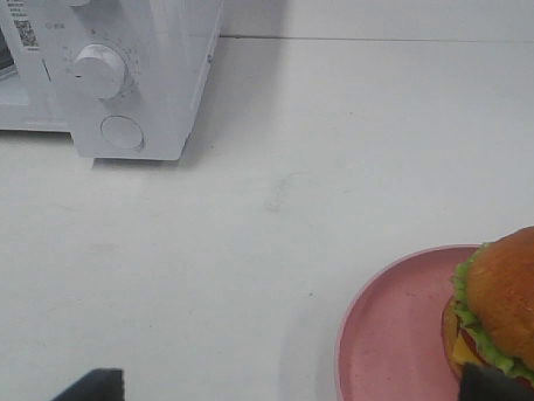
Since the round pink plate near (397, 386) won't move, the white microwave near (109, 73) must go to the right in the image to meet it.
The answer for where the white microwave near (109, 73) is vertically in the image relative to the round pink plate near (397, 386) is up.
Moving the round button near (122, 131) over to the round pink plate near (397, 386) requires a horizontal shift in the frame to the right.
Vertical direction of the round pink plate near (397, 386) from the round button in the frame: down
